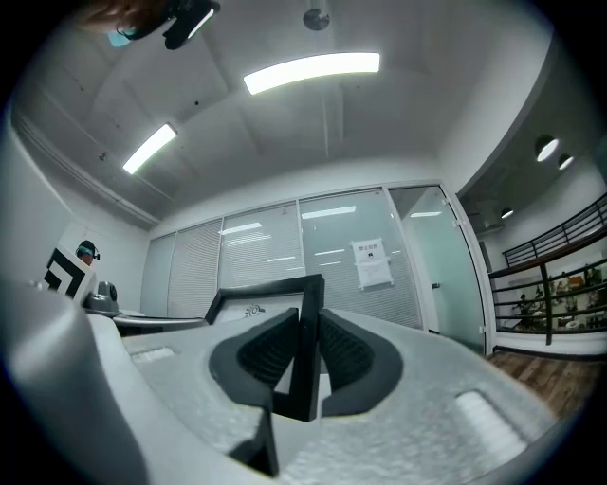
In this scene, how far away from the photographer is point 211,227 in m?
1.960

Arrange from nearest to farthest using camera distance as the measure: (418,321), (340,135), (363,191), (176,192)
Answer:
(418,321)
(363,191)
(340,135)
(176,192)

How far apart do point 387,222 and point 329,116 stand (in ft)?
6.010

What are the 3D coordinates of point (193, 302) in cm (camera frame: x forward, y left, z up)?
(158.8, 157.2, -90.2)

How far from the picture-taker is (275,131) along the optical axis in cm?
202.0

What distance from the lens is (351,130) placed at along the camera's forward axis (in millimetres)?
2167

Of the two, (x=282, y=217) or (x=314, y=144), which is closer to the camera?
(x=282, y=217)

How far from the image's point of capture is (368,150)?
6.696 feet

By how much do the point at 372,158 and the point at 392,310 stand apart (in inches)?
82.95

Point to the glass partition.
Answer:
(323,266)

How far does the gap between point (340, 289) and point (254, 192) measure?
1.791m

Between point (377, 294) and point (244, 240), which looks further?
point (244, 240)

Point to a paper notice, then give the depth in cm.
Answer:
[372,264], 142.0 cm

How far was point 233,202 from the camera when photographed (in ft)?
6.792

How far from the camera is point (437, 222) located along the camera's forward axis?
1.592 metres

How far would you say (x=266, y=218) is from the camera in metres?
1.838

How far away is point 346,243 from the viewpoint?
1.549 metres

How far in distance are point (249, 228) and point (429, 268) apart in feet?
9.031

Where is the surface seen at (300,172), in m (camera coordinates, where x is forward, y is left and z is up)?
(2.057, 0.095, 0.981)
